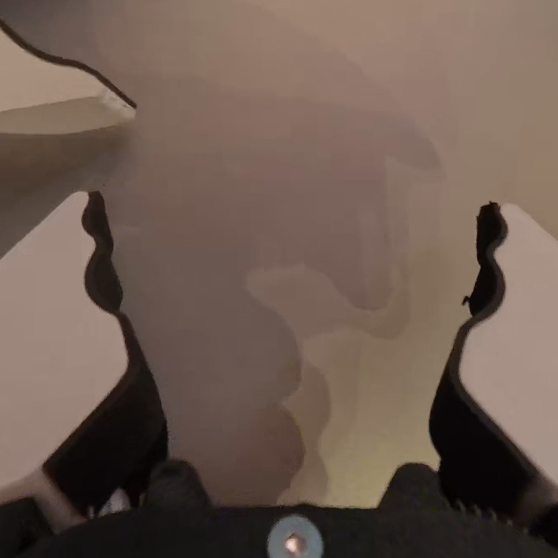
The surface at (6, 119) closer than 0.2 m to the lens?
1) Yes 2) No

1) Yes

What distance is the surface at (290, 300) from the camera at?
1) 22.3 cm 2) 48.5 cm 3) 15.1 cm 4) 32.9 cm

3) 15.1 cm

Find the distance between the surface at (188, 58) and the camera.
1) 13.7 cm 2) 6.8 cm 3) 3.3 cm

1) 13.7 cm

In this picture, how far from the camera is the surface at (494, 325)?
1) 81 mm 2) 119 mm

1) 81 mm

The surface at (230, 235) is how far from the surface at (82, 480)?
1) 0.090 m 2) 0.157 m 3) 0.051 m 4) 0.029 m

1) 0.090 m

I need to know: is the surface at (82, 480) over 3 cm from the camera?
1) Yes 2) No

1) Yes

